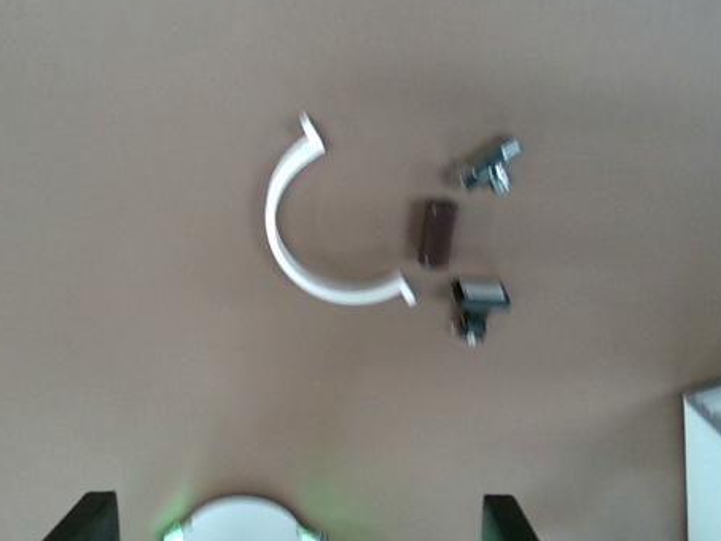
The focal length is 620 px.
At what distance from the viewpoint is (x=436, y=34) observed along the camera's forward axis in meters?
0.521

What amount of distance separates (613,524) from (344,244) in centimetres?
53.4

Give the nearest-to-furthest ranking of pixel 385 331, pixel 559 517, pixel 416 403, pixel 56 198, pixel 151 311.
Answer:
pixel 56 198 → pixel 151 311 → pixel 385 331 → pixel 416 403 → pixel 559 517

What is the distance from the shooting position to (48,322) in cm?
59.1

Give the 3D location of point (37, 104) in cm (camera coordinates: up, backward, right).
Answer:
(13.9, -50.9, -27.0)

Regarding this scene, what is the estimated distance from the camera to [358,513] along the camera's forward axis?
738 mm

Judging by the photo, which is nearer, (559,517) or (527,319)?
(527,319)

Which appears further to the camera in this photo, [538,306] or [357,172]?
[538,306]

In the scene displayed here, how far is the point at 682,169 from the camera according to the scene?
596 millimetres

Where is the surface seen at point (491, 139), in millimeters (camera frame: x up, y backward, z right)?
(118, -564, 117)

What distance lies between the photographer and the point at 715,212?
0.620 m

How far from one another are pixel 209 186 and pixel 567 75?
1.080 feet

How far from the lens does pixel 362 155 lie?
55.7 centimetres

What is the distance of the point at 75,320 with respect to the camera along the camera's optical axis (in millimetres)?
594

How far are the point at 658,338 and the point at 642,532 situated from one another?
0.303 m

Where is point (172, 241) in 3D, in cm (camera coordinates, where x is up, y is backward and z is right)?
(2.7, -57.1, -17.5)

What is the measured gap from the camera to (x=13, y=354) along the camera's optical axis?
0.601 metres

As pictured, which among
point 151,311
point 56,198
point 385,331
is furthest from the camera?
point 385,331

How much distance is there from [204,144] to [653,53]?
397 millimetres

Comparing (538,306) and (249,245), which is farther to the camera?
(538,306)

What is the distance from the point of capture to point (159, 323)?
604 millimetres

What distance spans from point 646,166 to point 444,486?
420mm

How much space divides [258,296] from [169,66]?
0.224m
